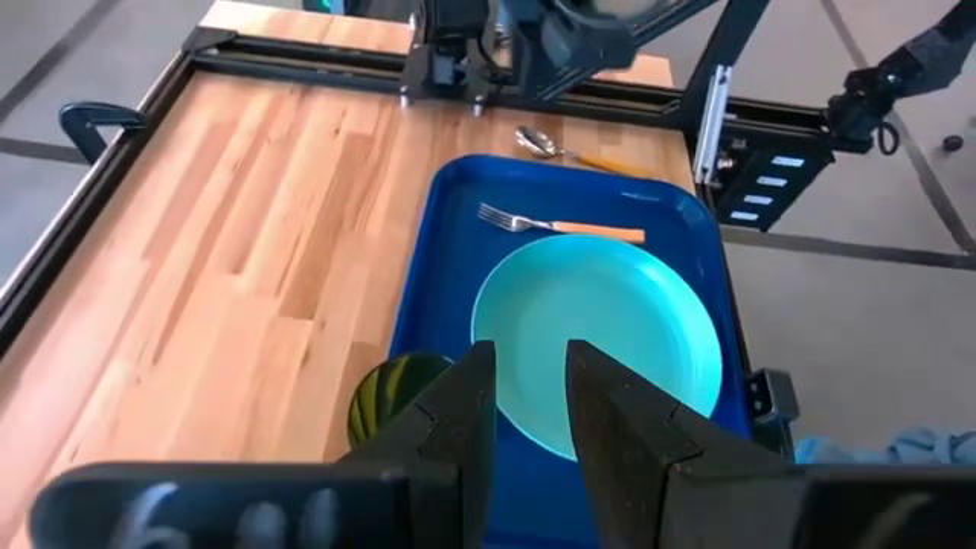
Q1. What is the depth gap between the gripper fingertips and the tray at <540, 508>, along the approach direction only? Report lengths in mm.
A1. 248 millimetres

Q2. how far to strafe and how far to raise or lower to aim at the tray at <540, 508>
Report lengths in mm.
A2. 33 millimetres right, 289 millimetres down

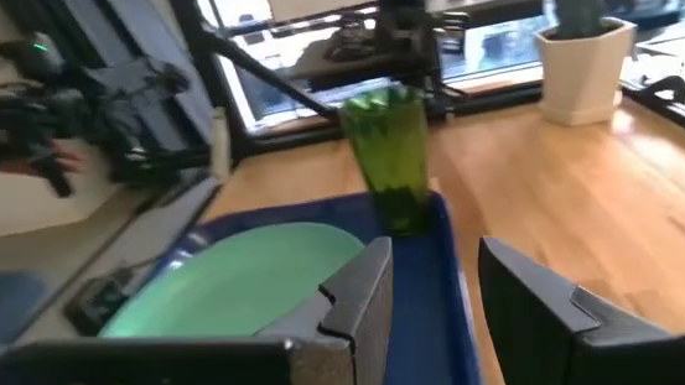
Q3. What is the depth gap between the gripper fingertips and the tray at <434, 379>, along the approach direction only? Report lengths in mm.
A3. 141 millimetres

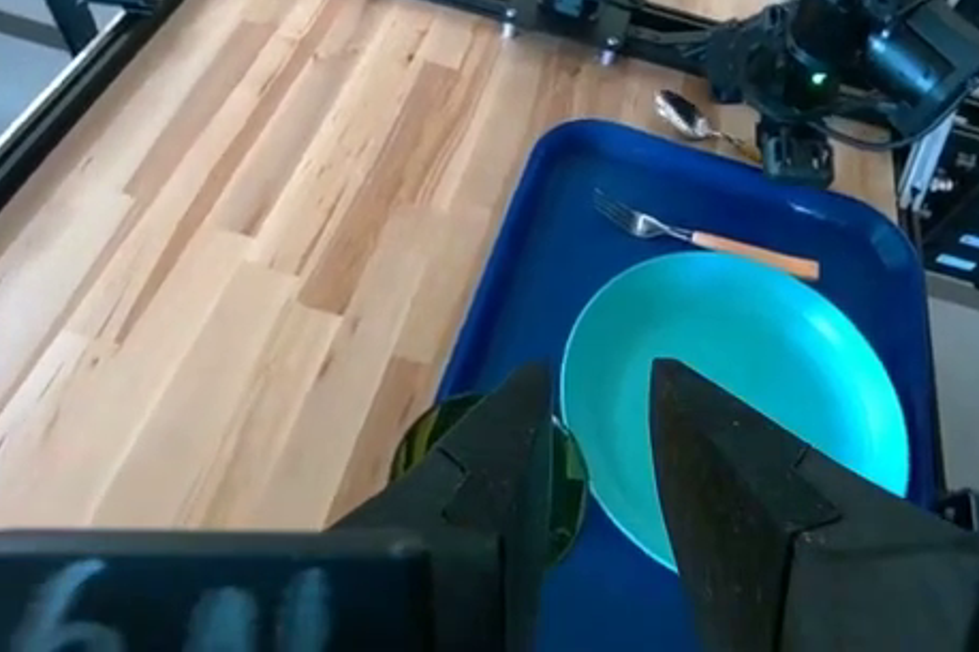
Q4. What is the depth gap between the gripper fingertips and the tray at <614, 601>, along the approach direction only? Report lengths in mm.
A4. 248 millimetres

